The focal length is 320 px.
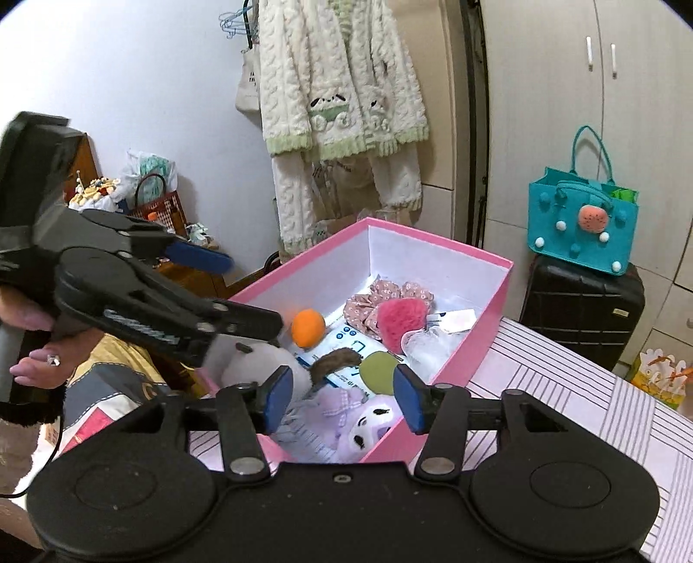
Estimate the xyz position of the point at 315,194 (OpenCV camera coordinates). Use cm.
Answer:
(-11.8, -47.6, 141.7)

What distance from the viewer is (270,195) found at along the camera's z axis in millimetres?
1461

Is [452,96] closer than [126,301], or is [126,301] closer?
[126,301]

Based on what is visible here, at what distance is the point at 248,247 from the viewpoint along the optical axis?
149.9cm

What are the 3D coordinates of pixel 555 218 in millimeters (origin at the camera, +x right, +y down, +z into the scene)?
(517, -195, 639)

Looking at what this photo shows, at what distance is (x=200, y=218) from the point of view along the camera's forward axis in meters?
1.276

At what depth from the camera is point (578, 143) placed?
2.042 ft

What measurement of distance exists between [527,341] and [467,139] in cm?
94.1

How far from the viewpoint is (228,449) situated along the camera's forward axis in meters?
0.065

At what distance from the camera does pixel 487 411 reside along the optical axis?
8.8 cm

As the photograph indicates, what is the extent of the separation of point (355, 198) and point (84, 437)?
1301 millimetres

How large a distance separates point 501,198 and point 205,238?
37.77 inches

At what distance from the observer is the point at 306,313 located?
36.4 centimetres

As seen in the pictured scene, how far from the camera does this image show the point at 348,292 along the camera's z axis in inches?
17.19

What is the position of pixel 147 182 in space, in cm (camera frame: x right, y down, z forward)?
(-70.7, -42.2, 96.3)

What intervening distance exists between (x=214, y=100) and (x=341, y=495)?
1.434 meters

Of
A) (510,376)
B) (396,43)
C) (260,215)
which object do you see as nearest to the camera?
(510,376)

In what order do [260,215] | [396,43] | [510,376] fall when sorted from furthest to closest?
1. [260,215]
2. [396,43]
3. [510,376]

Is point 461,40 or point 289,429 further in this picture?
point 461,40

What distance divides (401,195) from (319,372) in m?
0.974

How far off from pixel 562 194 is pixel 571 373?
19.32 inches

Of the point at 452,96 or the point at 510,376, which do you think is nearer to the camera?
the point at 510,376

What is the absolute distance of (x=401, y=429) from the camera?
0.629 ft
